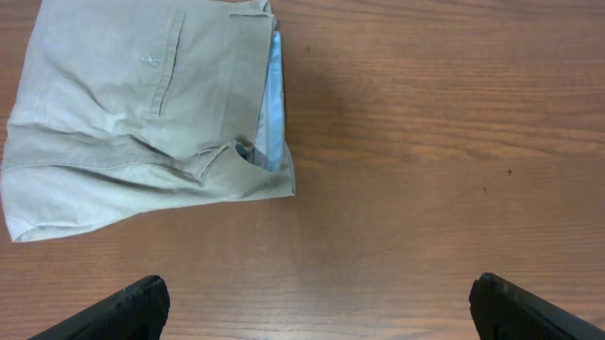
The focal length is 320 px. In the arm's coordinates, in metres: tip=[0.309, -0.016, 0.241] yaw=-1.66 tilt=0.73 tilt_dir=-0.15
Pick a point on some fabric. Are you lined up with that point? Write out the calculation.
Fabric: pixel (131, 127)
Where the gripper would land if lowered vertically: (305, 274)
Offset right in the picture: about -0.189 m
Offset up in the picture: about 0.148 m
Picture right, in the arm's axes = (cos(yaw), sin(yaw)) = (cos(-1.66), sin(-1.66)) = (-0.089, -0.996)
Picture up, in the arm's axes = (-sin(yaw), cos(yaw)) = (0.996, -0.089)
Move = offset right * picture right + offset up * picture up = -0.189 * (-0.089, -0.996) + 0.148 * (0.996, -0.089) = (0.164, 0.175) m
New position = tip + move = (0.309, -0.016) + (0.164, 0.175) = (0.473, 0.159) m
Distance to move = sqrt(0.164^2 + 0.175^2) = 0.240 m
Lined up (within 0.02 m)? 0.240 >= 0.02, so no
